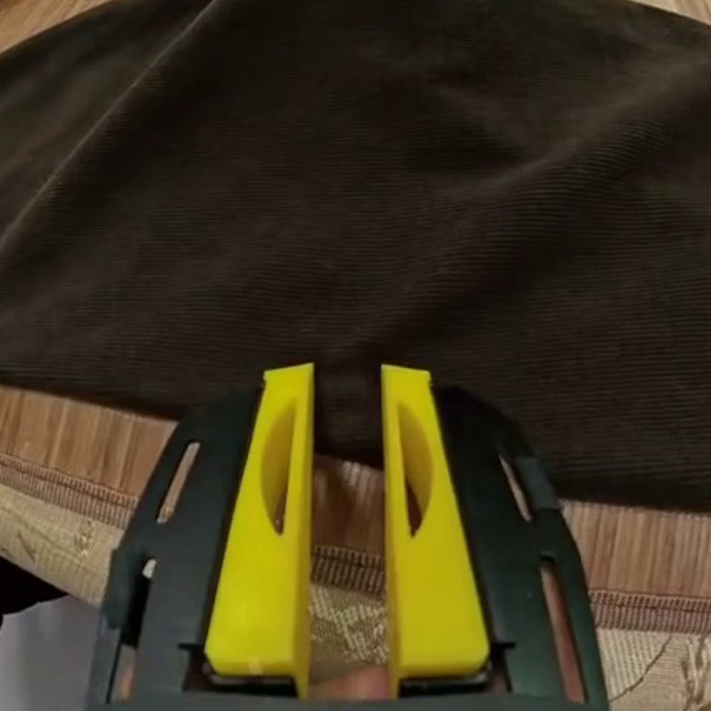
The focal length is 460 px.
[request] Pick the farther one: the surface at [19, 109] or the surface at [688, 97].
[reply] surface at [19, 109]
[request] Please tell me the depth of the surface at [42, 265] as seen from the camera. Answer in inches. No need to be exact. Number only.
[reply] 8
[request] Checking: how far is the surface at [628, 313] from my camera right now (inches)? No need to be exact. Number only.
[reply] 7
[request] Depth to the surface at [140, 465], please. Answer in inches. No need to be exact. Number only.
[reply] 8
[request] Quick one: depth of the surface at [367, 596] (inches)? No need to be exact. Number only.
[reply] 7
[request] Work out how far the surface at [681, 388] is from the camera's viewpoint. Answer in inches. No need to be exact. Number only.
[reply] 6
[request] Find the real distance, not the image one, between the surface at [42, 265] and the surface at [19, 109]. Answer in inches. No need to be exact. Number only.
[reply] 7
